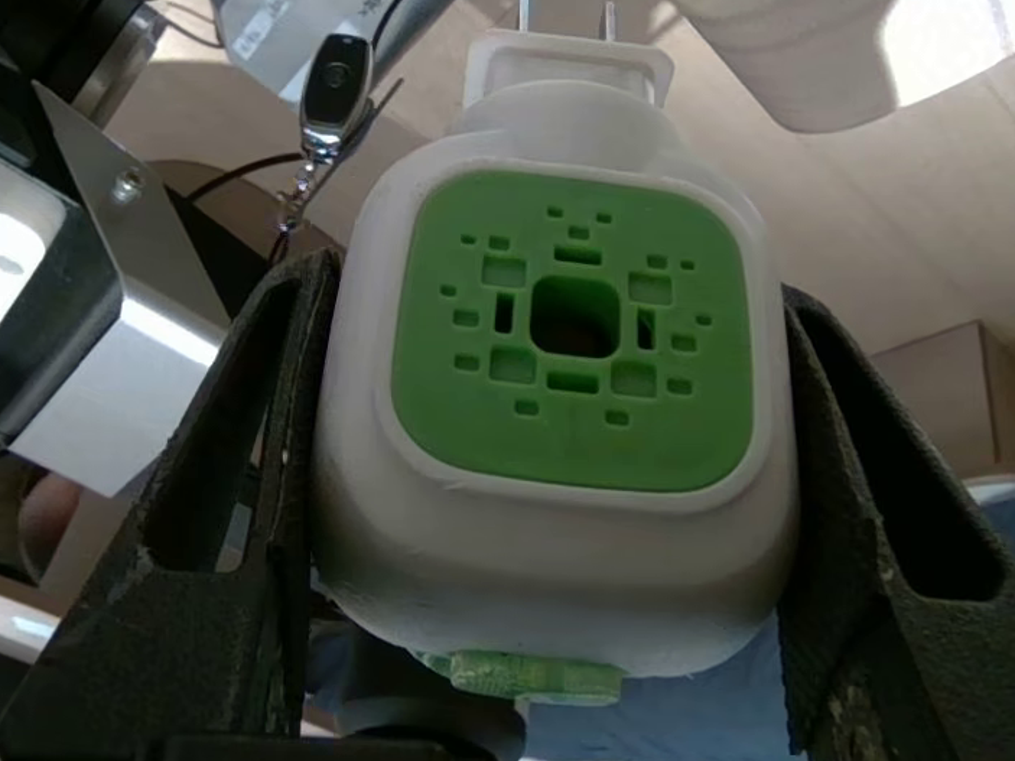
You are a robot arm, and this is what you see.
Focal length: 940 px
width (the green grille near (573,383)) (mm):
36
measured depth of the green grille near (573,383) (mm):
95
